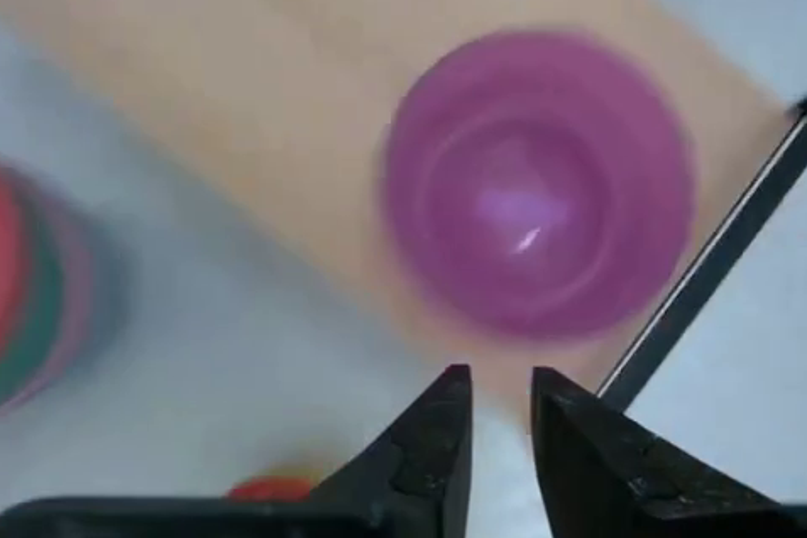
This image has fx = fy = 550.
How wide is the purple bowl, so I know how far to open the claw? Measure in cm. Approx. 14.3 cm.
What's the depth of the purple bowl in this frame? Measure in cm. Approx. 25.6 cm.
